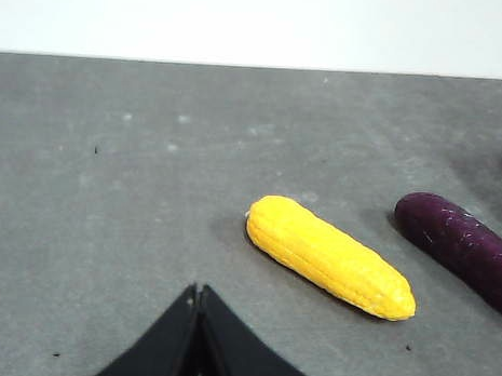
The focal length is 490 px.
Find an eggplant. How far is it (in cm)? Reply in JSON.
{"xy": [438, 226], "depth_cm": 38.6}
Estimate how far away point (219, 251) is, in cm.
37.8
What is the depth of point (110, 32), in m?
0.688
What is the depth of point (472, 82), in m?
0.759
